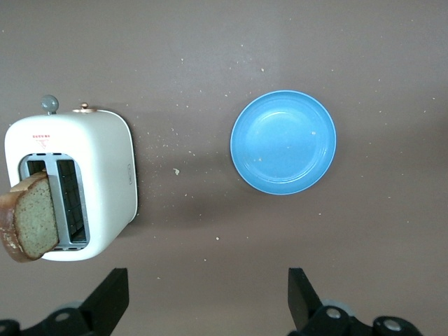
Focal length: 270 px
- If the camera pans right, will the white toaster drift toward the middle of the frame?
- no
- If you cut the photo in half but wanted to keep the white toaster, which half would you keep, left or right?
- left
